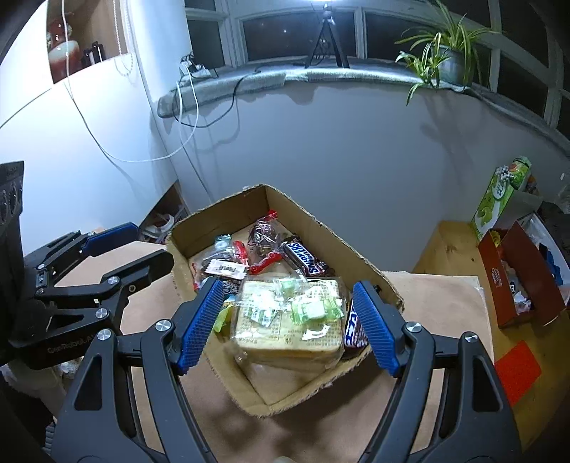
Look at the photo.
nearer item, the spot at <226, 68> vs the spot at <381, 109>: The spot at <381, 109>.
the spot at <462, 256> z-depth: 51.3 centimetres.
nearest pick (the spot at <211, 71>, the spot at <150, 256>): The spot at <150, 256>.
the spot at <398, 180> depth value: 57.1 centimetres.
the spot at <339, 145> camera depth: 54.5 centimetres.
